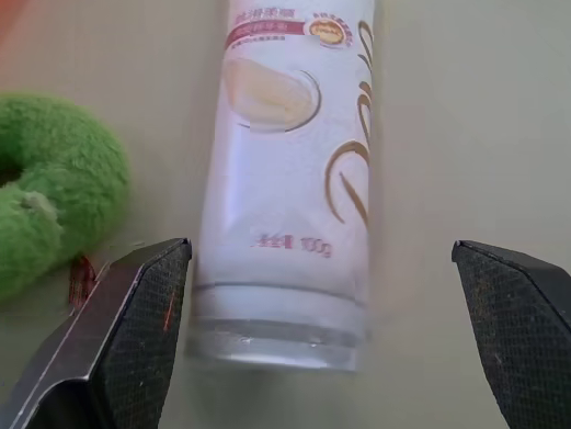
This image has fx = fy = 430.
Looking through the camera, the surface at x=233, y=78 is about 12.6 cm away.
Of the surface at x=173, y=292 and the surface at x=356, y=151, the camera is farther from the surface at x=356, y=151.
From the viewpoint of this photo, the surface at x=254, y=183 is 10.2 cm away.
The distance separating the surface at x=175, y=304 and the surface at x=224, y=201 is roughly 2.7 cm.
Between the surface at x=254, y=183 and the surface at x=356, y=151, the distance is 3.3 cm.
